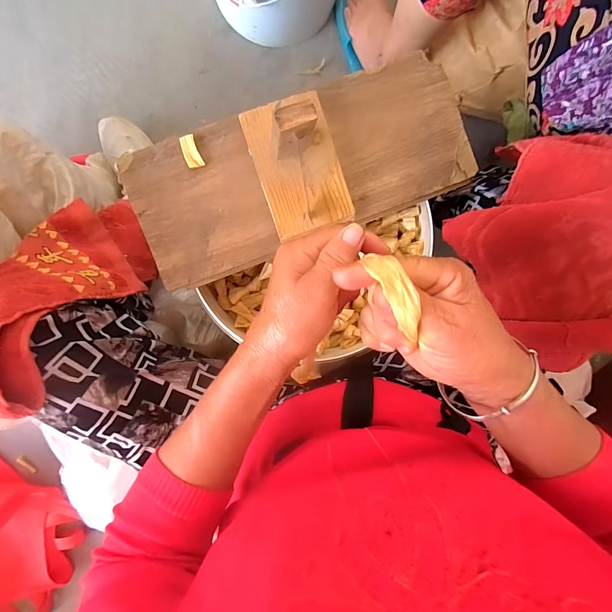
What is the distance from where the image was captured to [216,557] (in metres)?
0.23

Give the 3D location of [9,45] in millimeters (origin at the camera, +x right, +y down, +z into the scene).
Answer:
(-594, -522, 684)

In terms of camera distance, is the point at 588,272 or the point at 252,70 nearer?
the point at 588,272

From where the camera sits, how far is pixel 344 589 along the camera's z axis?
0.18 metres

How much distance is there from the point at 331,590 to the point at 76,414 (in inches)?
12.23

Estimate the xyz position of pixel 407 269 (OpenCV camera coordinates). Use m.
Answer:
(0.062, -0.022, 0.209)

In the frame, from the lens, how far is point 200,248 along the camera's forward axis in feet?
1.29

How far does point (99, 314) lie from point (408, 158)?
0.40m

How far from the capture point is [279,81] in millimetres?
702

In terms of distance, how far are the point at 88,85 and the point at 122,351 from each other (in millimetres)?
631

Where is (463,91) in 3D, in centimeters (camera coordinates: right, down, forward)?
(29.6, -40.2, 64.2)

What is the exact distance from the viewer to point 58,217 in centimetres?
43.1

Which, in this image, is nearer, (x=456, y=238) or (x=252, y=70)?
(x=456, y=238)

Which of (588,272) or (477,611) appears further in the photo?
(588,272)

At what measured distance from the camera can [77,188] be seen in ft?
1.60

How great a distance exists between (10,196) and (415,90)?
49.1 cm

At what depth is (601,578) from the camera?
0.575 feet

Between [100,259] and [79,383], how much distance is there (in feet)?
0.58

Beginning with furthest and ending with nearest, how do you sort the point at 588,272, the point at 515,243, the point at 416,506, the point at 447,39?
the point at 447,39
the point at 515,243
the point at 588,272
the point at 416,506

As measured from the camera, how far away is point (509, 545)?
0.661 feet

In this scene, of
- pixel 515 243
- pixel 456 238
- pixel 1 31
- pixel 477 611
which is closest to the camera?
pixel 477 611

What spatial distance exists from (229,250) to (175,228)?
0.220ft

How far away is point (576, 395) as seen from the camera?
2.151 feet
